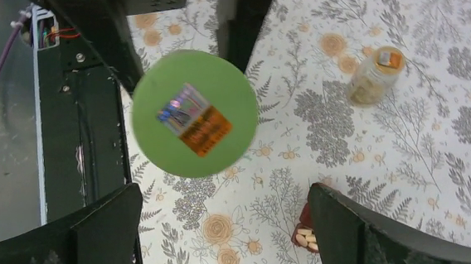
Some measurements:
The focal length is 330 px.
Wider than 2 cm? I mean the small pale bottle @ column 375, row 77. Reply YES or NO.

YES

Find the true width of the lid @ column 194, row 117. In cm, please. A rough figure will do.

5 cm

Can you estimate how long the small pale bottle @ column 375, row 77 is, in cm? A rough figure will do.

9 cm

